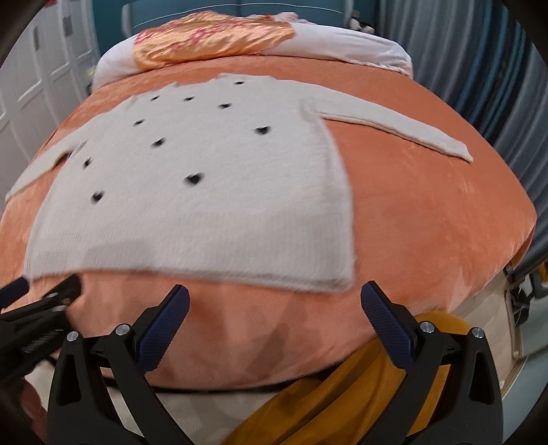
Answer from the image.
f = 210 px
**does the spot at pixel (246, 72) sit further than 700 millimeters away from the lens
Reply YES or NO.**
NO.

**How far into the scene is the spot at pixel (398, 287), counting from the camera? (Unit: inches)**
6.9 inches or so.

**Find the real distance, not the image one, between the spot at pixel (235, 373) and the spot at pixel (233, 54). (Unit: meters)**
About 1.028 meters.

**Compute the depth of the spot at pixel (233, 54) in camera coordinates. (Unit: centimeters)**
It's about 69.1 centimeters away.

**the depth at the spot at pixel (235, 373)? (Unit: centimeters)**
Maybe 13.5 centimeters.

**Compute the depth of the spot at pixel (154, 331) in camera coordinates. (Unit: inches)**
Maybe 2.8 inches.

